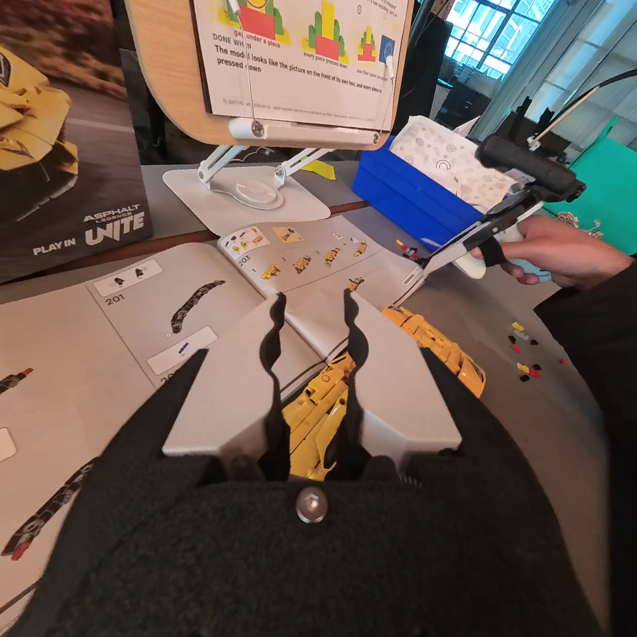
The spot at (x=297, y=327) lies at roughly 27.2 centimeters from the camera.
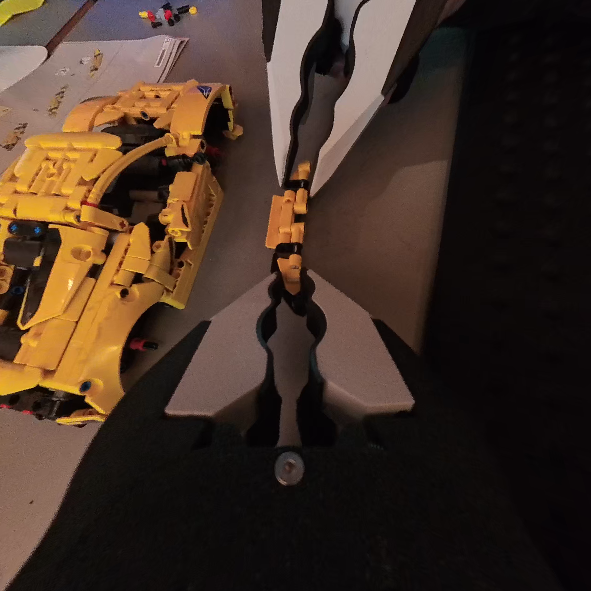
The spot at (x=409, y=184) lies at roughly 18.5 centimeters from the camera.
